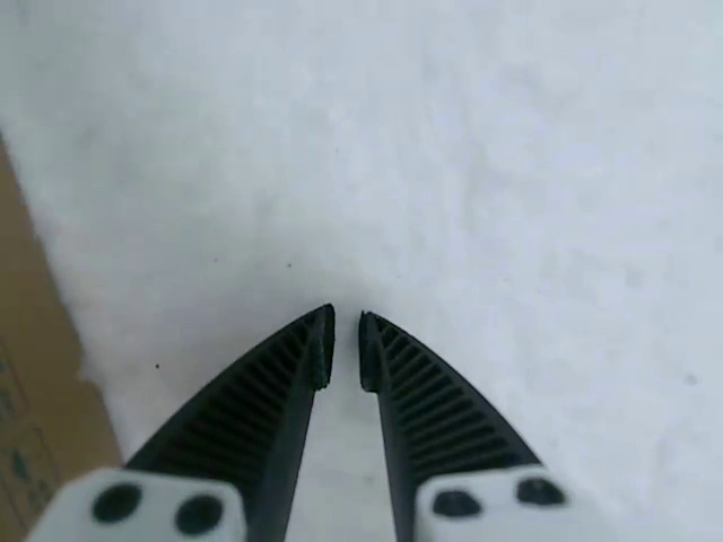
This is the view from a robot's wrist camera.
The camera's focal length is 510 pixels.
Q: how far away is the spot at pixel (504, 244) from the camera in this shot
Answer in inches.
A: 5.8in
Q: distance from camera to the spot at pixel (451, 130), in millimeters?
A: 139mm
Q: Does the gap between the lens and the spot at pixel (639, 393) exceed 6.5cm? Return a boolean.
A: true
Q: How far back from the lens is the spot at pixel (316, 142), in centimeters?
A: 14.1cm
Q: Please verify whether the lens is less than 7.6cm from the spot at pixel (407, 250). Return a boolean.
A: false
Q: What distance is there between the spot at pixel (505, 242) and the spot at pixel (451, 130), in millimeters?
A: 35mm
